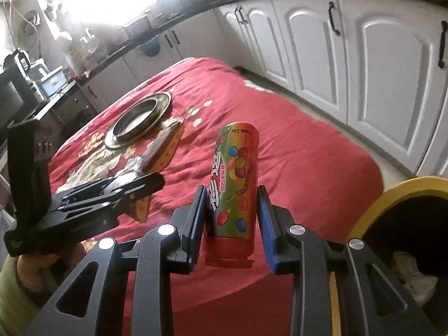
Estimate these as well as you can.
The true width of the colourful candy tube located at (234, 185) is 2.7 cm.
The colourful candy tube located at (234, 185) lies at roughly 11.0 cm from the camera.
